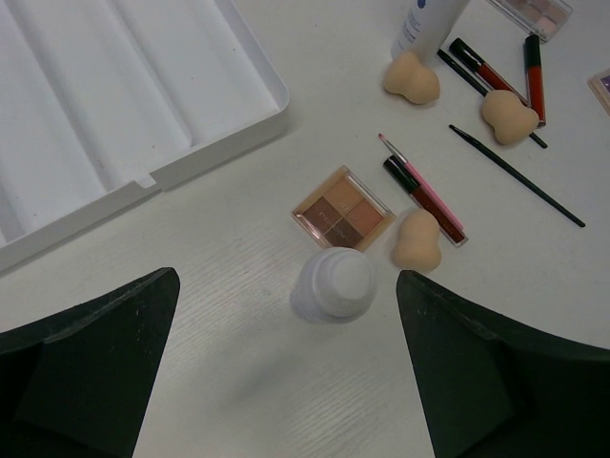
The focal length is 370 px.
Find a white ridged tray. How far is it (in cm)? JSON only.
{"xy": [125, 86], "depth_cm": 34.1}
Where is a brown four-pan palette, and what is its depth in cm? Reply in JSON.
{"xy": [343, 209], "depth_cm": 33.2}
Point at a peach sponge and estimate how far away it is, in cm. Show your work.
Pixel: (418, 239)
Endpoints: (397, 234), (439, 247)
Size in the image = √((439 - 397)² + (247 - 234)²) = 44 px
True size ≈ 3.6 cm
Distance = focal length × true size / size in the image = 370 × 3.6 / 44 = 30.3 cm
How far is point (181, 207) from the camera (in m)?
0.324
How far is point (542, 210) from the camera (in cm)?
35.3
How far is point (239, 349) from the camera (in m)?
0.302
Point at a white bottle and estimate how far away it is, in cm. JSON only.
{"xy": [334, 284], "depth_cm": 17.0}
